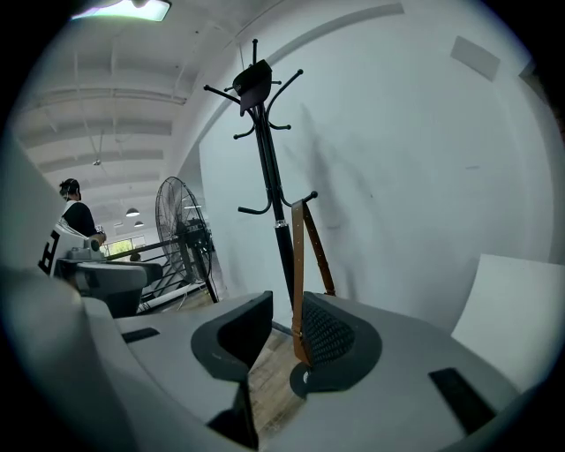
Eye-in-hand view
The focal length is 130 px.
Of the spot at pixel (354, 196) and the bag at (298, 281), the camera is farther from the spot at pixel (354, 196).
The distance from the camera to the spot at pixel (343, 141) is 20.3 in.
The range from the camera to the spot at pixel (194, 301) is 70.8 in.
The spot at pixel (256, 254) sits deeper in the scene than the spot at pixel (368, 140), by 22.2 in.
